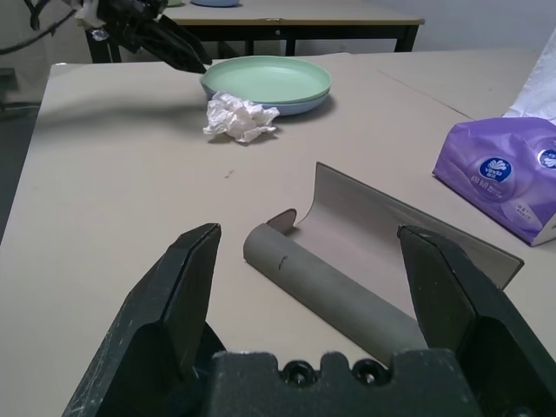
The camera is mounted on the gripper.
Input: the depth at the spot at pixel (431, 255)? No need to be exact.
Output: approx. 10 centimetres
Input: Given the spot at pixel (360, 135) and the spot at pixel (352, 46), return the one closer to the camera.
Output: the spot at pixel (360, 135)
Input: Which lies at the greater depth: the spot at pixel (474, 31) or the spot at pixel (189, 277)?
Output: the spot at pixel (474, 31)
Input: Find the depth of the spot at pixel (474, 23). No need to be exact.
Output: approx. 146 centimetres
